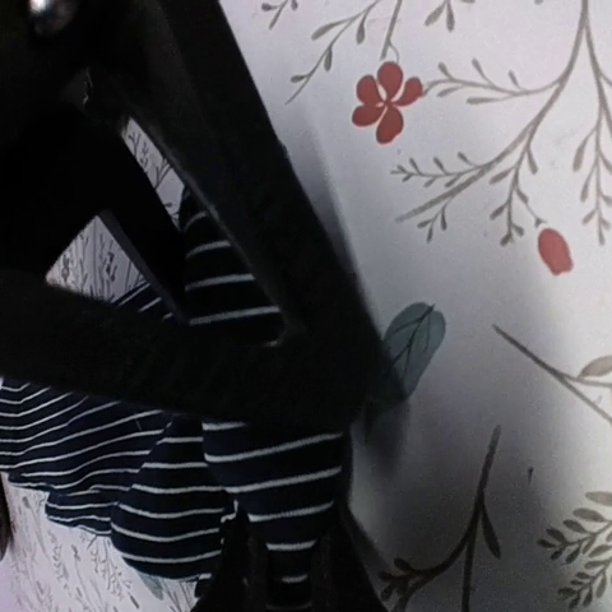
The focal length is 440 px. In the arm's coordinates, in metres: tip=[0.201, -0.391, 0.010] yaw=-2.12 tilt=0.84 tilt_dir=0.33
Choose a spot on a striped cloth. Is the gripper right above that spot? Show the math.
Striped cloth: pixel (152, 478)
Going straight down, the gripper lands at: (309, 510)
Offset right in the image ~ -0.038 m
Offset up in the image ~ 0.003 m
Image right, in the arm's axes = (cos(yaw), sin(yaw)) = (cos(-2.12), sin(-2.12)) = (-0.522, -0.853)
Image up, in the arm's axes = (-sin(yaw), cos(yaw)) = (0.853, -0.522)
Move = offset right * image right + offset up * image up = -0.038 * (-0.522, -0.853) + 0.003 * (0.853, -0.522) = (0.022, 0.031) m
New position = tip + move = (0.201, -0.391) + (0.022, 0.031) = (0.223, -0.360) m
Distance to move = sqrt(0.022**2 + 0.031**2) = 0.038 m
Lined up (within 0.02 m)? 0.038 >= 0.02, so no
